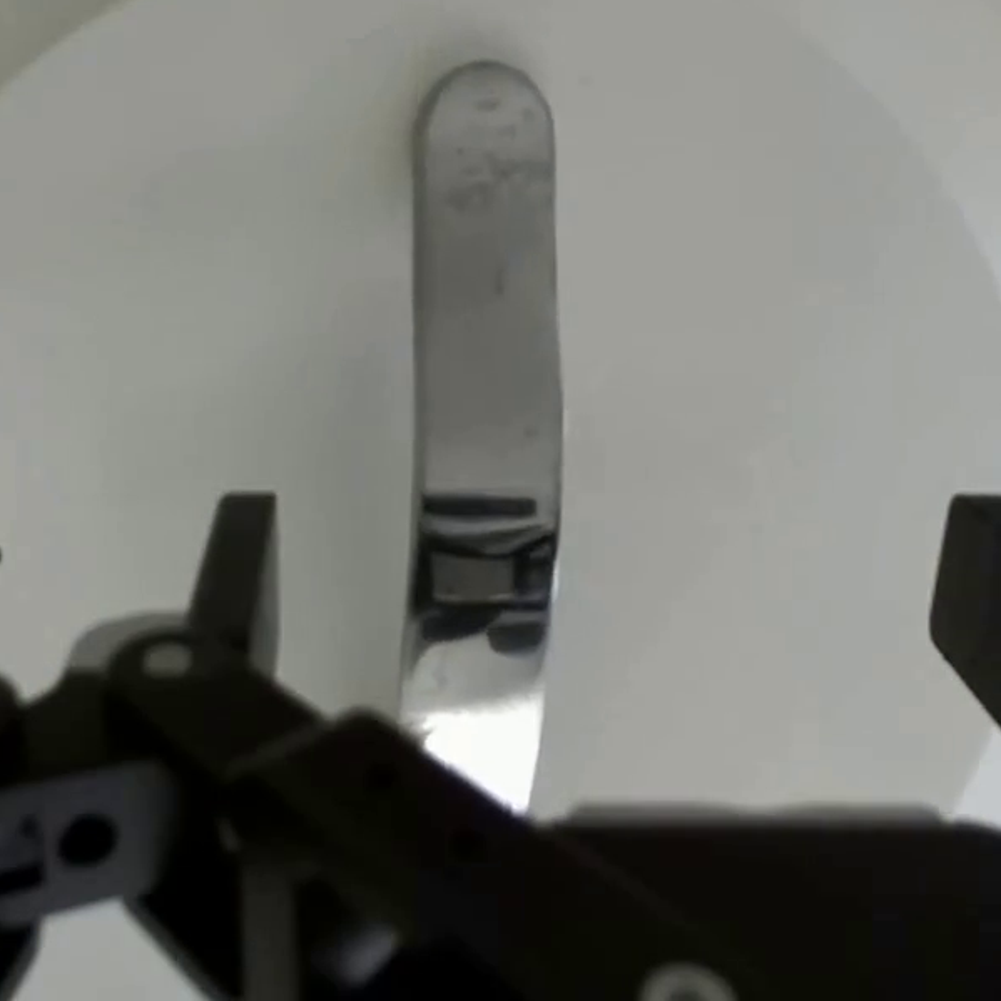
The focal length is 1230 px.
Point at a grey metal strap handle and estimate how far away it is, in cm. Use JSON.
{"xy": [487, 137], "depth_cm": 18.5}
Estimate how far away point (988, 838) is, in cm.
9.4
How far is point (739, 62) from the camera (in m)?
0.192
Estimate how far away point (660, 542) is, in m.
0.202
